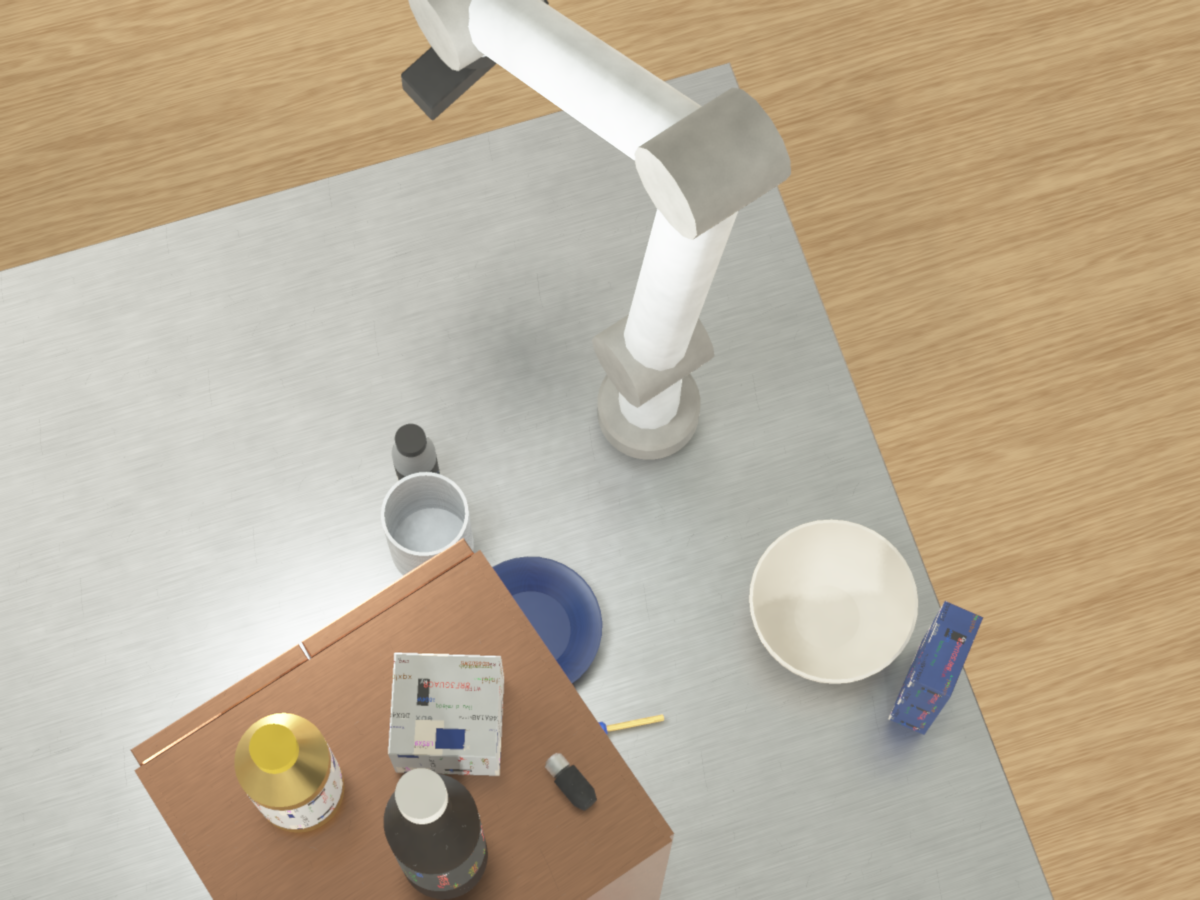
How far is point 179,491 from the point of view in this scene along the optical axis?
2.24 meters

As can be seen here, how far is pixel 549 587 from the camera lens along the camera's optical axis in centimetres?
220.4

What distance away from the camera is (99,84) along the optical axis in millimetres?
3419

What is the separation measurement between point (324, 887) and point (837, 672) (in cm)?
77.5

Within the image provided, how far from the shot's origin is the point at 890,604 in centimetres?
218.4

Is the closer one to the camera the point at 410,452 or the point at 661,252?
the point at 661,252

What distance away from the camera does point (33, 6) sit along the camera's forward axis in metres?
3.46

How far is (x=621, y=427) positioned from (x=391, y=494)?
0.25m

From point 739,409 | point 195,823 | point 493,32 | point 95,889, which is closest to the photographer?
point 195,823

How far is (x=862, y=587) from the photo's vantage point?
2205 millimetres

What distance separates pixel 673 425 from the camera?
223.2 cm

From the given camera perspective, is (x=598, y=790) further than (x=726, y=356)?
No

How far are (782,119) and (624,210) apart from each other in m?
1.12

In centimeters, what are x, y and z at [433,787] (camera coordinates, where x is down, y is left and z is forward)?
(19.9, 9.8, 130.6)

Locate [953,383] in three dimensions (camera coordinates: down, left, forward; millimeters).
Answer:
(-98, -521, 3264)

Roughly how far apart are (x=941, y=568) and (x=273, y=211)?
1.25m

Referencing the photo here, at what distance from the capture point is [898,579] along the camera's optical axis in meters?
2.17
